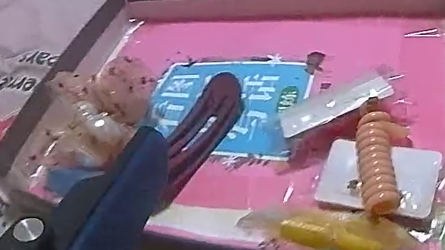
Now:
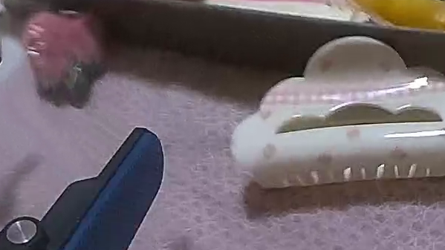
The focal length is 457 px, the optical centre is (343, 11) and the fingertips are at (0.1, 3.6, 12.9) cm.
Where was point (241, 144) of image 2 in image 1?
out of view
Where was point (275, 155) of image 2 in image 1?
out of view
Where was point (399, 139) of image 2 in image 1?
out of view
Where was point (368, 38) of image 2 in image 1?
out of view
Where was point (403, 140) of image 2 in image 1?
out of view
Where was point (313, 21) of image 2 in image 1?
[239, 247]
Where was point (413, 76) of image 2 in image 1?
out of view
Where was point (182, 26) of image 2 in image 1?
[150, 241]
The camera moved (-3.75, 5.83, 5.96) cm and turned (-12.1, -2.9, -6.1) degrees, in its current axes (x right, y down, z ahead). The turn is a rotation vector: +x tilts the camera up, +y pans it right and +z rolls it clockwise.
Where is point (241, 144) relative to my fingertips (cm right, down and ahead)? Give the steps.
Same point in image 1: out of view, so can't triangulate
Estimated depth ≈ 12.9 cm
Right of the camera ≈ -3.0 cm
Down from the camera ≈ 3.9 cm
From the fingertips = (right, down, depth) − fingertips = (-3.0, 3.9, 12.9) − (0.1, 3.6, 12.9) = (-3.1, 0.3, 0.0) cm
Between the fingers? maybe
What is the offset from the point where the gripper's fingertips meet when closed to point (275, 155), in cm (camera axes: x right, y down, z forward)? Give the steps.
Same point in image 1: out of view, so can't triangulate
Estimated depth ≈ 12.5 cm
Right of the camera ≈ -1.9 cm
Down from the camera ≈ 4.1 cm
From the fingertips = (right, down, depth) − fingertips = (-1.9, 4.1, 12.5) − (0.1, 3.6, 12.9) = (-2.0, 0.5, -0.4) cm
Between the fingers? maybe
